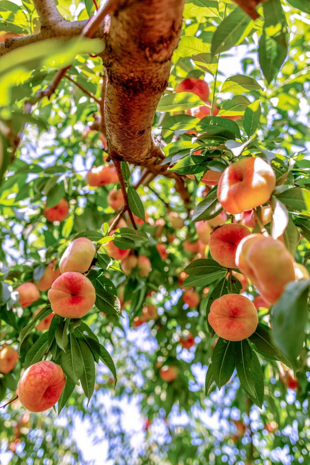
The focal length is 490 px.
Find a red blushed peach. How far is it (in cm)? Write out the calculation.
Position in the image: (265, 264)
Edges: (246, 236), (283, 290)
Apparent size = √((283 - 246)² + (290 - 236)²) = 65 px
Physical size ≈ 6.0 cm
Distance from the camera = focal length × physical size / apparent size = 490 × 6.0 / 65 = 45.2 cm
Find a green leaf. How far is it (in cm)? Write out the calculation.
Position in the image: (87, 370)
Edges: (84, 342), (87, 406)
Apparent size = √((87 - 84)² + (406 - 342)²) = 64 px
Physical size ≈ 9.1 cm
Distance from the camera = focal length × physical size / apparent size = 490 × 9.1 / 64 = 69.7 cm
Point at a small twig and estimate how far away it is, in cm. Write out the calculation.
Position in the image: (83, 89)
Edges: (64, 74), (100, 102)
Apparent size = √((100 - 64)² + (102 - 74)²) = 46 px
Physical size ≈ 9.5 cm
Distance from the camera = focal length × physical size / apparent size = 490 × 9.5 / 46 = 101.2 cm
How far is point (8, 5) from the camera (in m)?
0.863
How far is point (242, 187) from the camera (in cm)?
53.5
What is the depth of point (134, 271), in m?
1.109
